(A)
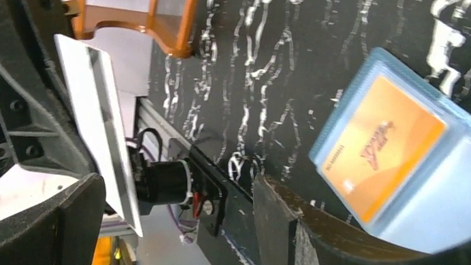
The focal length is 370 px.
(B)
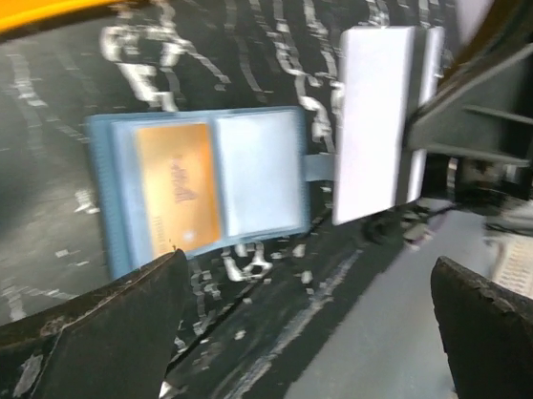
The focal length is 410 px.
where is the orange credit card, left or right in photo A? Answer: right
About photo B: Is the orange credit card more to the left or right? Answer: left
